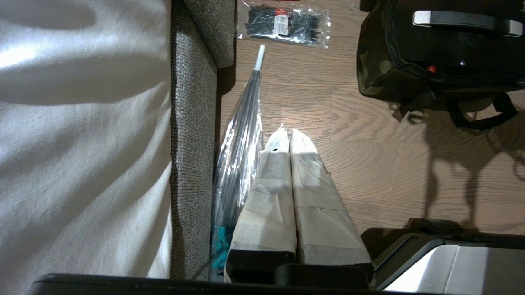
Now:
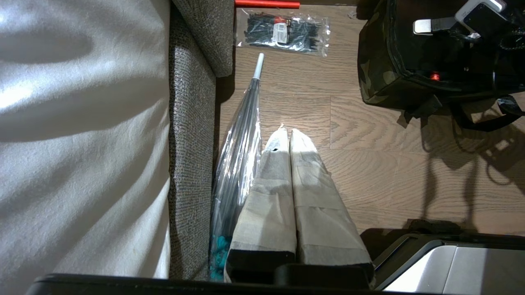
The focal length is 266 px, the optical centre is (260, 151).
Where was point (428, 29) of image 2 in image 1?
[427, 21]
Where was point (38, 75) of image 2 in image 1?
[42, 39]
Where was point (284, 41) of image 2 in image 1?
[285, 33]
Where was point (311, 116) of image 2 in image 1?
[312, 108]
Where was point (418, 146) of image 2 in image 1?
[420, 138]
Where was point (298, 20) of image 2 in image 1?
[299, 12]
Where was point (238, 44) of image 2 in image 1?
[239, 36]
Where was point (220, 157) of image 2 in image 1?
[221, 148]
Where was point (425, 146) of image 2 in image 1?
[426, 137]
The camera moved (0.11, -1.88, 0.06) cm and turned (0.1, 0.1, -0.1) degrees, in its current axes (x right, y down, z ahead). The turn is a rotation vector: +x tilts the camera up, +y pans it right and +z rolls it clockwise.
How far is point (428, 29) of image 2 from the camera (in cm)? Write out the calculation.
Same point in image 1: (427, 21)
Lens distortion: small
Without the rotation = (427, 21) rotated by (-0.1, -0.1, 0.1) degrees = (426, 22)
Disparity in y = 22 - 29 = -7 px, too small to triangulate
Depth ≈ 50.1 cm
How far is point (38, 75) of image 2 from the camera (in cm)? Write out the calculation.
Same point in image 1: (42, 39)
Lens distortion: small
Without the rotation = (42, 39) rotated by (-0.1, -0.1, 0.1) degrees = (42, 39)
Disparity in y = 39 - 75 = -36 px
Pixels from centre = 39 - 151 = -112 px
Depth = (focal length × move down - pixels from centre × move ahead) / disparity = (266 × (-1.88) - (-112) × 0.06) / (-36) = (-500.08 - (-6.72)) / (-36) = -493.36 / (-36) = 13.7 cm
